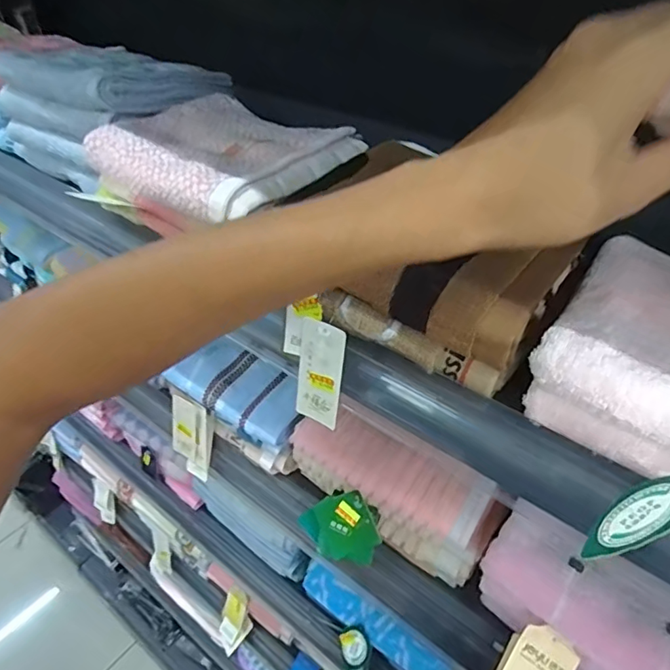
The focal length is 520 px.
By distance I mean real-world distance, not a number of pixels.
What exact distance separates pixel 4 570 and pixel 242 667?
1.025 meters

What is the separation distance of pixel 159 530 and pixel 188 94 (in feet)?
2.512

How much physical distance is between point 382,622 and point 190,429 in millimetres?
302

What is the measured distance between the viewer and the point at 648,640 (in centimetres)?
35.4

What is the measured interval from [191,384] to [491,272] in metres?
0.380

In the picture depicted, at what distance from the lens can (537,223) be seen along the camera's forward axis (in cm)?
22.8

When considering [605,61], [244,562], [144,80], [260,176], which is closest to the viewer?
[605,61]

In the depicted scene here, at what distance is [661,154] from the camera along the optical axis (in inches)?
8.43

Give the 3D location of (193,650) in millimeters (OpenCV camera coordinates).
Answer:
(-349, 775, 1332)

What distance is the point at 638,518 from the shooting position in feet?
0.806

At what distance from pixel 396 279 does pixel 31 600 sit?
1930mm

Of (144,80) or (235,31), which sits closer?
(144,80)

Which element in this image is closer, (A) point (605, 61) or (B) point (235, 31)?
(A) point (605, 61)

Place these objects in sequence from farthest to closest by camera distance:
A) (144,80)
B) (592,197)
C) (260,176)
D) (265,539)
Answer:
(265,539)
(144,80)
(260,176)
(592,197)

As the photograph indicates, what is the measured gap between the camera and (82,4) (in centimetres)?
105.2

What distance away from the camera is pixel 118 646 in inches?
59.20

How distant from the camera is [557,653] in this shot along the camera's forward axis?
0.384 metres

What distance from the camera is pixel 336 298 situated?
0.346m

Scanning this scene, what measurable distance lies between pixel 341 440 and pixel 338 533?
0.081 metres

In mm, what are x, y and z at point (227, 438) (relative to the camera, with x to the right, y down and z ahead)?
(-117, 112, 575)

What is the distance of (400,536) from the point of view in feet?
1.566

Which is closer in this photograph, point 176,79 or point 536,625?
point 536,625

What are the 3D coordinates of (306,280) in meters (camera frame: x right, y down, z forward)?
(-0.013, -0.025, 0.245)
